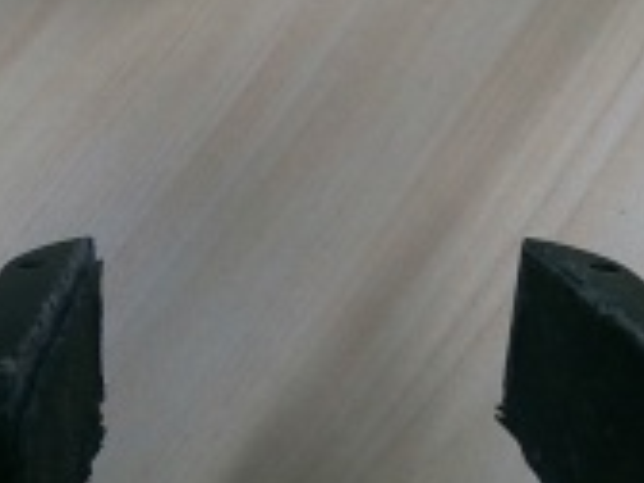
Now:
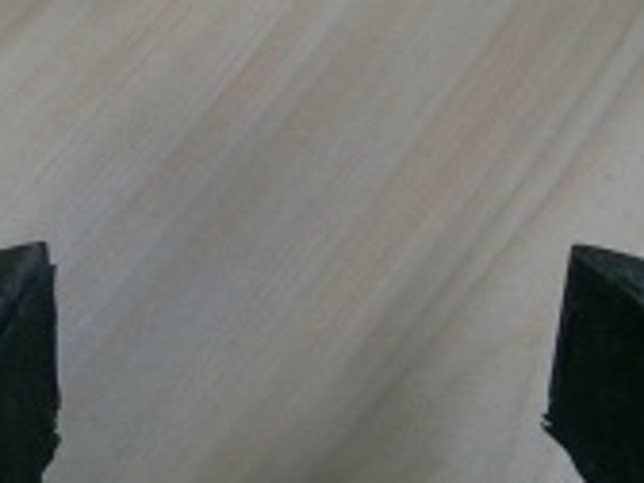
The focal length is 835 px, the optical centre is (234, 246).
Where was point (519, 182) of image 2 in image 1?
[527, 220]
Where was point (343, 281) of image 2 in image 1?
[341, 331]
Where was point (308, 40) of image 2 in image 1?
[305, 69]
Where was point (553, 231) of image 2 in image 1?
hidden
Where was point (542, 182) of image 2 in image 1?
[552, 219]
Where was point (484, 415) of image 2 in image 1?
[488, 473]
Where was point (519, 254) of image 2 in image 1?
hidden
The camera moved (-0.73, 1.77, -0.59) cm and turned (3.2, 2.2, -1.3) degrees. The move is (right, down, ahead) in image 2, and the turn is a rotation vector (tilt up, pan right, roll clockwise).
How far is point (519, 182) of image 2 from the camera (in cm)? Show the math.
In image 1: (527, 220)
Lens distortion: small
Without the rotation = (527, 220) rotated by (-3.2, -2.2, 1.3) degrees = (491, 273)
Shift in y = 273 − 182 = 91 px
Pixels from centre = 273 − 246 = 27 px
Depth = (focal length × move down − pixels from centre × move ahead) ÷ shift = (835 × 1.77 − 27 × (-0.59)) ÷ 91 = (1477.95 − (-15.93)) ÷ 91 = 1493.88 ÷ 91 = 16.4 cm
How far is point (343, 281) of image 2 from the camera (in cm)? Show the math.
In image 1: (341, 331)
Lens distortion: small
Without the rotation = (341, 331) rotated by (-3.2, -2.2, 1.3) degrees = (307, 380)
Shift in y = 380 − 281 = 99 px
Pixels from centre = 380 − 246 = 134 px
Depth = (focal length × move down − pixels from centre × move ahead) ÷ shift = (835 × 1.77 − 134 × (-0.59)) ÷ 99 = (1477.95 − (-79.06)) ÷ 99 = 1557.01 ÷ 99 = 15.7 cm
